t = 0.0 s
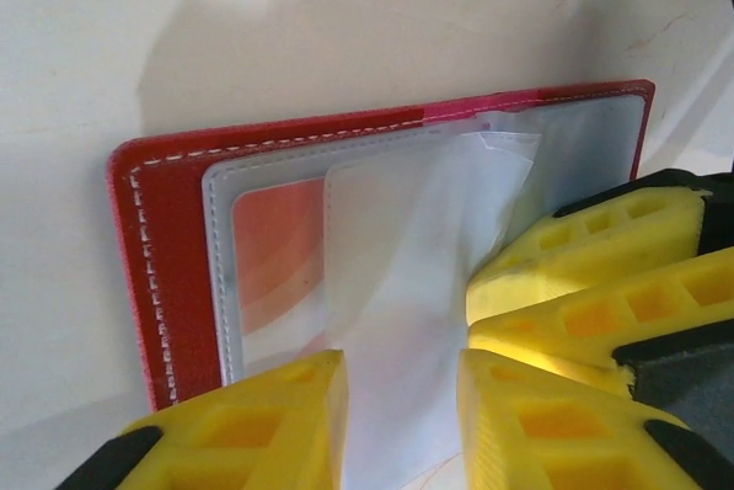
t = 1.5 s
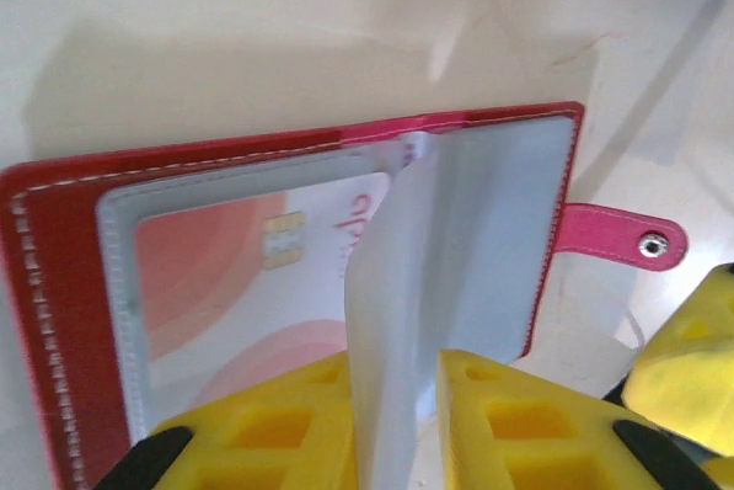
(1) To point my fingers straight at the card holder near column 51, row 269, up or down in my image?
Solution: up
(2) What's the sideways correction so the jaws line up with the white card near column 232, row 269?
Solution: 3.2 centimeters to the left
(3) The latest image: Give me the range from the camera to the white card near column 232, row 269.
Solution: 9.0 centimeters
